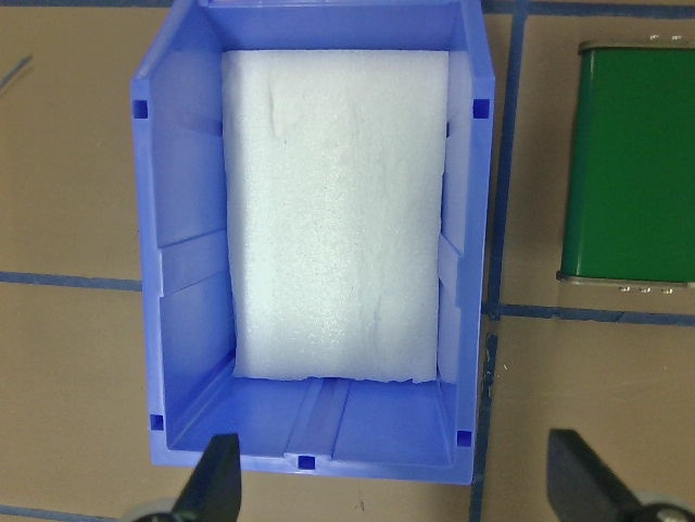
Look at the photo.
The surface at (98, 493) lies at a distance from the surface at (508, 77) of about 20.9 in.
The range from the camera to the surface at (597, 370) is 16.8 in.
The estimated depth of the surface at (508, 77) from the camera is 15.7 in.
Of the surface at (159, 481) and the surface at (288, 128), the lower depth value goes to the surface at (288, 128).
